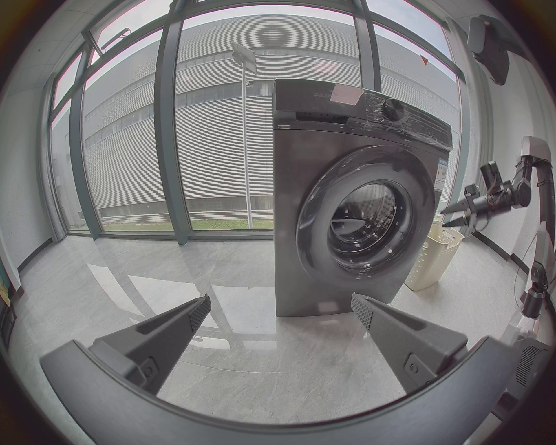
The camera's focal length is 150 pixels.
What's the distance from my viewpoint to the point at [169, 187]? 37.1 inches or so.
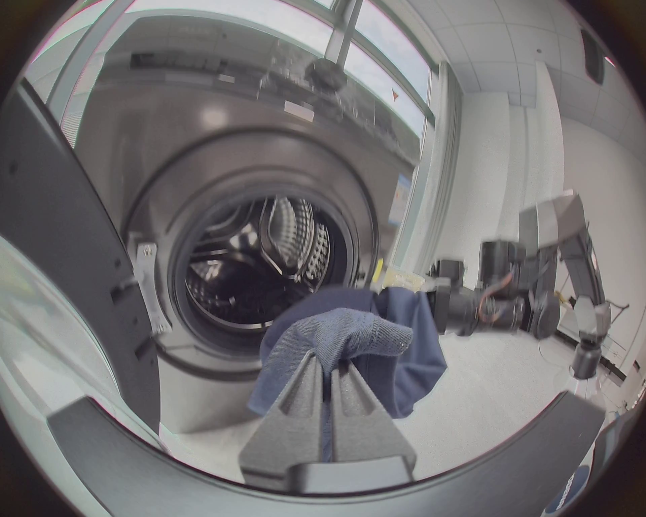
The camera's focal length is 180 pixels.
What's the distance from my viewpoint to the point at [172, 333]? 7.7 inches or so.
